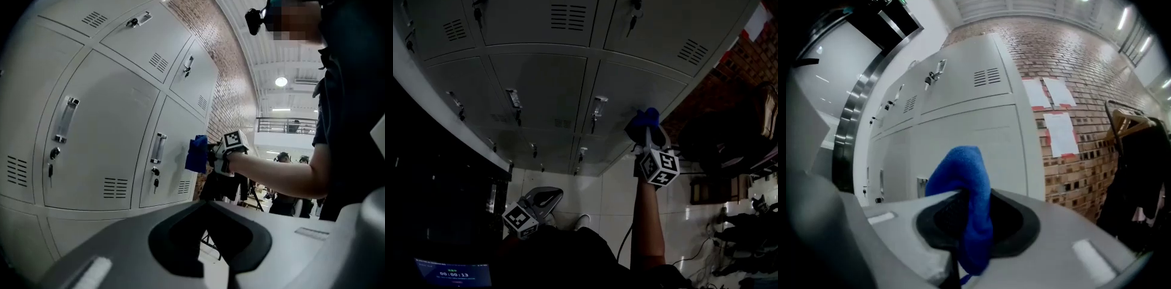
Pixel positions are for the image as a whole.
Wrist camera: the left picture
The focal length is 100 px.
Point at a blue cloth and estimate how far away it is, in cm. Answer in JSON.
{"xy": [196, 153], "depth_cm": 41.8}
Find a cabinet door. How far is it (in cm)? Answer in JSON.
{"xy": [172, 150], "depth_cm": 39.2}
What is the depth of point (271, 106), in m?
4.565
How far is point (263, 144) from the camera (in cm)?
441.3
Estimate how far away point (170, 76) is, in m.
0.332
